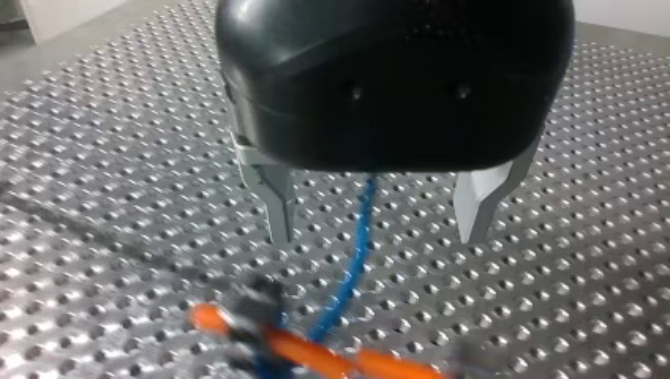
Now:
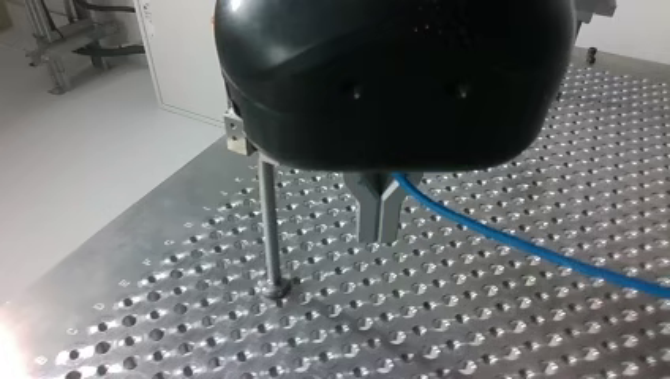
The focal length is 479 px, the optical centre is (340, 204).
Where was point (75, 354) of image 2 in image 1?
out of view
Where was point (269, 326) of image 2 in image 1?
out of view
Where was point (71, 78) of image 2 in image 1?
out of view
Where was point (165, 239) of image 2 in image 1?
out of view
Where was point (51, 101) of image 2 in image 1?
out of view
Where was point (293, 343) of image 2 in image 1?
out of view
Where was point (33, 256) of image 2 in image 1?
out of view
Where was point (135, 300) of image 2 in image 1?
out of view
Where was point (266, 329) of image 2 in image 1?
out of view
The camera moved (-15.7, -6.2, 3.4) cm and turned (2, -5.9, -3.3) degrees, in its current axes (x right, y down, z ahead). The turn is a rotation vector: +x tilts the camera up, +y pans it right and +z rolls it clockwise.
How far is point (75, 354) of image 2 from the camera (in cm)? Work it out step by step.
Match in image 1: out of view, so can't triangulate
Depth ≈ 25.9 cm
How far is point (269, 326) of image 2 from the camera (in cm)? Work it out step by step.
Match in image 1: out of view, so can't triangulate
Depth ≈ 27.8 cm
